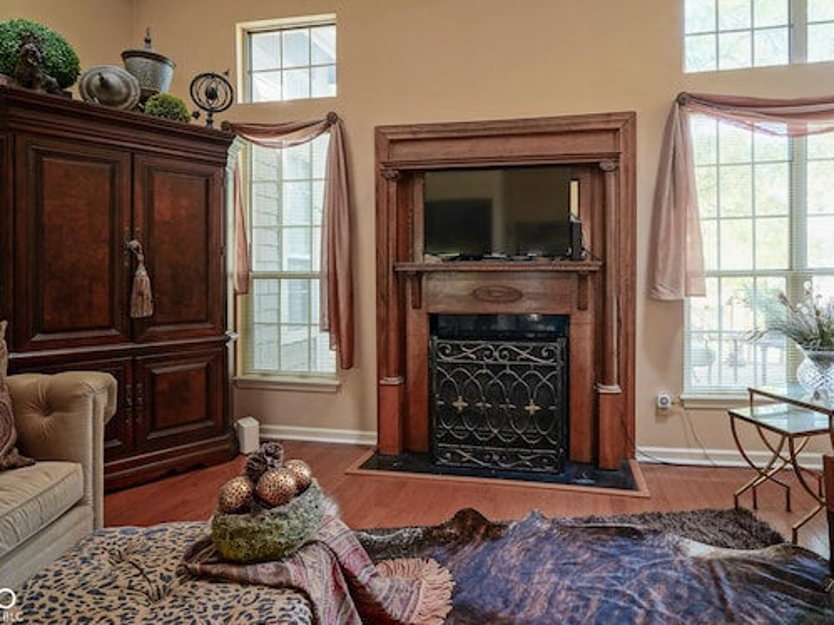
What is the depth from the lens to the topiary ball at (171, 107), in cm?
301.6
